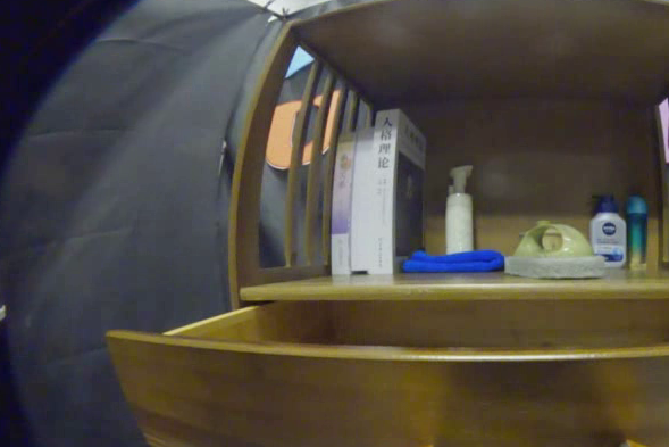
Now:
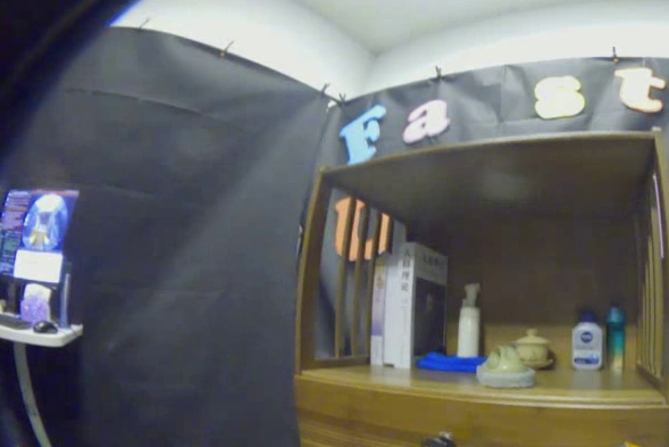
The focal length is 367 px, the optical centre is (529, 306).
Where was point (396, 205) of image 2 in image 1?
[370, 74]
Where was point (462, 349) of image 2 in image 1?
[453, 246]
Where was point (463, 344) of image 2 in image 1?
[454, 239]
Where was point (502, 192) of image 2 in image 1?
[514, 57]
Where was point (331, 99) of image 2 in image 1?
[272, 14]
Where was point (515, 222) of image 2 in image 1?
[510, 101]
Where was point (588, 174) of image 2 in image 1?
[633, 45]
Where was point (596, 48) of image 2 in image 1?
out of view
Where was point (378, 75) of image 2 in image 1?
out of view
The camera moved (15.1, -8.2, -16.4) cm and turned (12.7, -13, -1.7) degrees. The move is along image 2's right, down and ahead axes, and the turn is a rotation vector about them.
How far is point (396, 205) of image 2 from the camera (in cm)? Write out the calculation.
Match in image 1: (370, 74)
Lens distortion: too large to triangulate
Depth ~ 72.9 cm
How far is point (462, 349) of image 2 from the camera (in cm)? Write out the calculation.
Match in image 1: (453, 246)
Lens distortion: too large to triangulate
Depth ~ 76.1 cm
